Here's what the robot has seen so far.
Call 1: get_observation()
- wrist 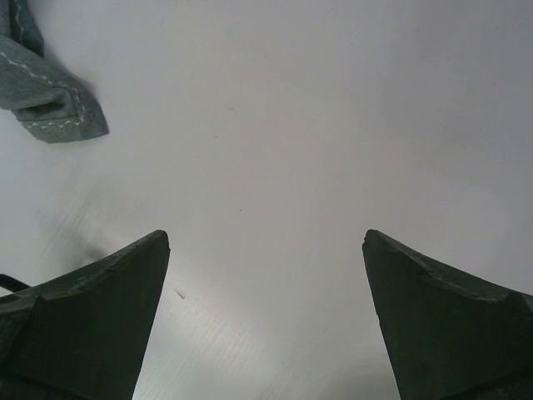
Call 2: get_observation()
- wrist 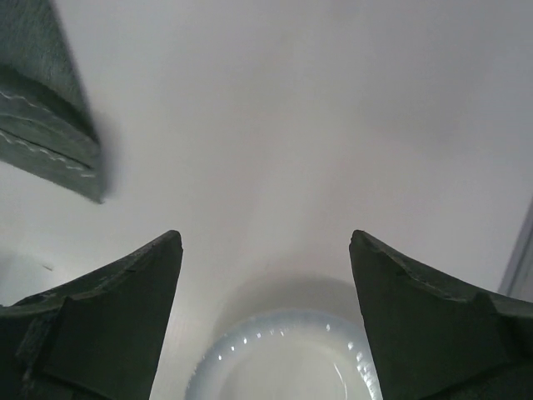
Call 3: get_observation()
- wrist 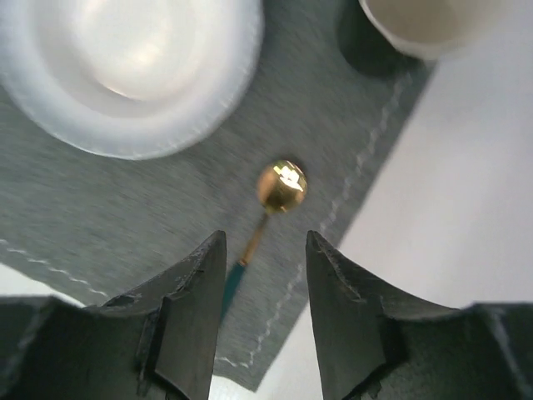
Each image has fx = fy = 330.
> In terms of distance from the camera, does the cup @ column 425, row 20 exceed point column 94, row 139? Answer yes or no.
No
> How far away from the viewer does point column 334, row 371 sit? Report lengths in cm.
8.4
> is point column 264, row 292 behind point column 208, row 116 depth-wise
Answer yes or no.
Yes
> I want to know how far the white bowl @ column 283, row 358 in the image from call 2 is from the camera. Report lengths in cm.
32.3
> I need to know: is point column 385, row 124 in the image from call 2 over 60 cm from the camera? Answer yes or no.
No
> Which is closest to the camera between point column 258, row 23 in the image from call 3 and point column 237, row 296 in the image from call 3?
point column 258, row 23 in the image from call 3
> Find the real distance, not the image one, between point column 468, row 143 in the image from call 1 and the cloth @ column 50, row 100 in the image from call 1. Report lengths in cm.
44.1
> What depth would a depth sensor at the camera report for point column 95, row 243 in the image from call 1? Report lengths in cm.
36.9
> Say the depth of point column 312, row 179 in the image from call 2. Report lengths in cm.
33.1
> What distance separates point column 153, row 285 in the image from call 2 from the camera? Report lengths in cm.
11.1
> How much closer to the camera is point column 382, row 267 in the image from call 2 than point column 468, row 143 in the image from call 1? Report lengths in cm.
21.1
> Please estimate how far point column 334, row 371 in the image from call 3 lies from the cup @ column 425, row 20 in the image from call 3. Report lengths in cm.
19.2
